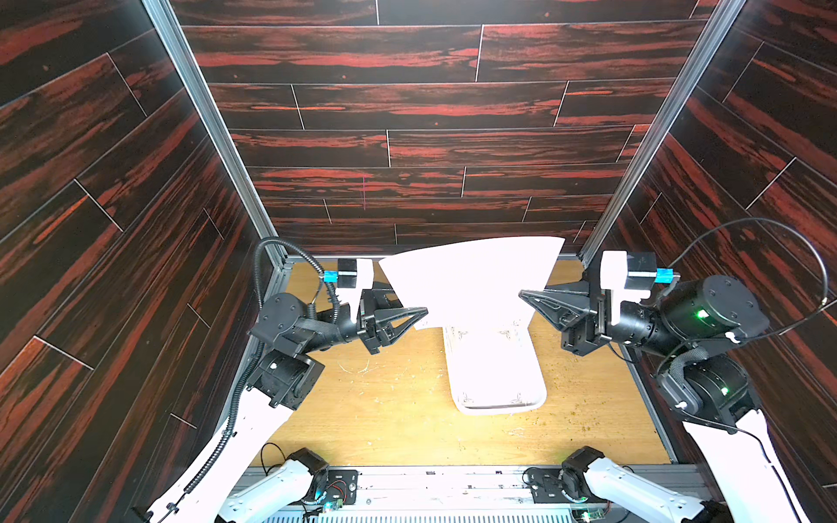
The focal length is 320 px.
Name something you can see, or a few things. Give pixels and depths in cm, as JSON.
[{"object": "white plastic storage tray", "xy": [495, 369], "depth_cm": 86.6}]
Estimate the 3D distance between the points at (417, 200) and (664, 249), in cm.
71.2
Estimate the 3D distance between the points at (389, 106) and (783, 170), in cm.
81.5
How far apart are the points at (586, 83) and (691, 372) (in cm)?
74.2
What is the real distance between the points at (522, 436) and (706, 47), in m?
1.006
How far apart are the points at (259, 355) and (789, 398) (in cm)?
92.1
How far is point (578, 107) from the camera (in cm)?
83.2
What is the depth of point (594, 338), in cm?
37.5
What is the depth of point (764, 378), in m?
0.614
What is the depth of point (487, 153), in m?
0.926
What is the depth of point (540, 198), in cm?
105.5
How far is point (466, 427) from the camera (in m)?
0.839
